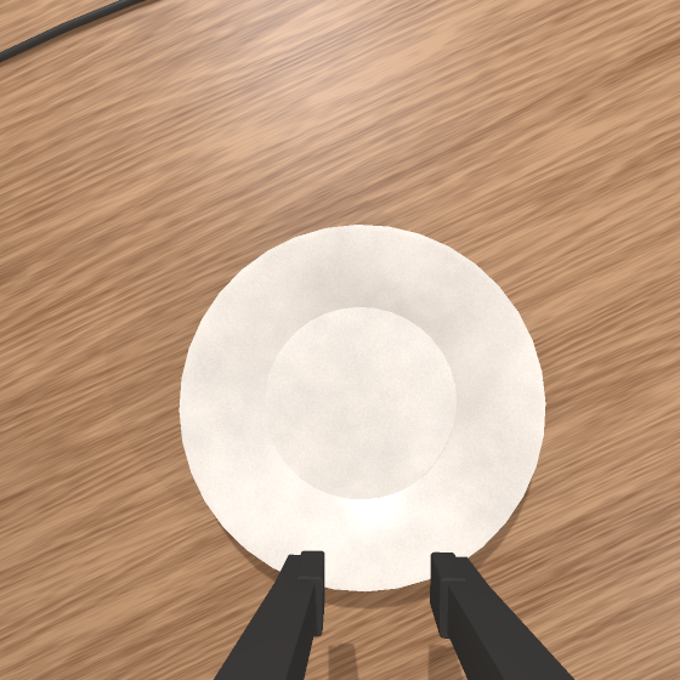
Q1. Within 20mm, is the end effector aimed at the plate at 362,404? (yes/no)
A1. No.

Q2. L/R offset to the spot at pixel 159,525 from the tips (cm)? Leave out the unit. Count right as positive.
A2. -9.8

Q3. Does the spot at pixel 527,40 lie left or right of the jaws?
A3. right

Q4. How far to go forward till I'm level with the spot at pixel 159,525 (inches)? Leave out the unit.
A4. 3.1

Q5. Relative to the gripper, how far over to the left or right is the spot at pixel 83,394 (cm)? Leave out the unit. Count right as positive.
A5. -13.5

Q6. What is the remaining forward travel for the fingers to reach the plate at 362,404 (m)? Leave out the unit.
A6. 0.077

